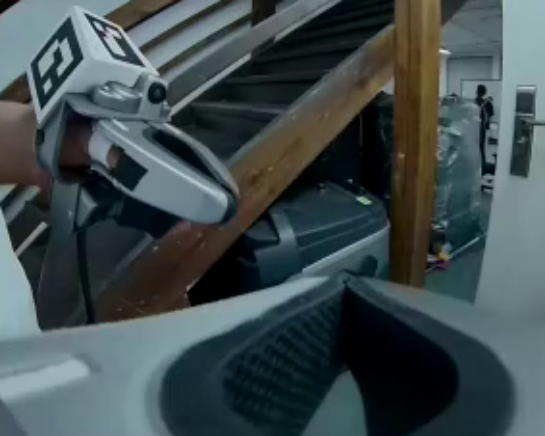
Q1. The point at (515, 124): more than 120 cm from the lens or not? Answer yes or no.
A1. No.

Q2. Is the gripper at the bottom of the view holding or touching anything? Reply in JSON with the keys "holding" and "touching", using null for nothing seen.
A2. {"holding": null, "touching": null}

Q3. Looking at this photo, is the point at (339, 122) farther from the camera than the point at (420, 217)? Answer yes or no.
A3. No.

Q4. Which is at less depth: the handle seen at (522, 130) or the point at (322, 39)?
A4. The handle seen at (522, 130).

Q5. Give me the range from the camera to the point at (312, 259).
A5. 89.8 cm.

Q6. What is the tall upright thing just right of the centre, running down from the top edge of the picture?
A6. A wooden post

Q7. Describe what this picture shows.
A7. A hand-held device with black and white square markers is held up in front of a wooden staircase, with a dark, grey-sided container under the stairs and a room with plastic-wrapped items beyond.

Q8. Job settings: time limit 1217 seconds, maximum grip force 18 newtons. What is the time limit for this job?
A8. 1217 seconds

